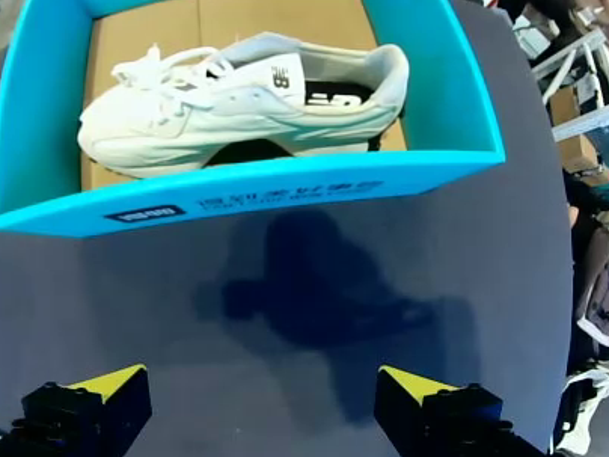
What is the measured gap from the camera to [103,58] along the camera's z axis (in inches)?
11.20

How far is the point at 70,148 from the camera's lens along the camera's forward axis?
25.2 cm

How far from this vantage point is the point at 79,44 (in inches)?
10.11

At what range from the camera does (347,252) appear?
0.314m

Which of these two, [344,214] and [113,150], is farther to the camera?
[344,214]

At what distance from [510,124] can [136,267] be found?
50.8cm

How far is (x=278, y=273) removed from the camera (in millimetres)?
302

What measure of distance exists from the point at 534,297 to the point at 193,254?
1.459 feet

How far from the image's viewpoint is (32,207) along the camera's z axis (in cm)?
14.4

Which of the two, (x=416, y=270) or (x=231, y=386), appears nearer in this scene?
(x=231, y=386)

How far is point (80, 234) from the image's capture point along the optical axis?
24.7cm

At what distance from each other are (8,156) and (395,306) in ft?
1.251

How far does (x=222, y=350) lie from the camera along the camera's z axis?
0.288m

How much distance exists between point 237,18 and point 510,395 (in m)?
0.613

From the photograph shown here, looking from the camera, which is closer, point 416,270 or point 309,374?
point 309,374

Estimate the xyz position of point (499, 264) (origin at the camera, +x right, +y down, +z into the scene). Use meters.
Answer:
(0.249, 0.039, 0.346)

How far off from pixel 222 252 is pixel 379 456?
1.000 ft

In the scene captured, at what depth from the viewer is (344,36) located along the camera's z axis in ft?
1.089

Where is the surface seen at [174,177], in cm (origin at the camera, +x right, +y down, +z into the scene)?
(-6.9, -2.9, 15.9)

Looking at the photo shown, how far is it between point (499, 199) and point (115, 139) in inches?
16.80

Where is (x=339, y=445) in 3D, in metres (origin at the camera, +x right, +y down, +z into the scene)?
(0.048, 0.243, 0.298)
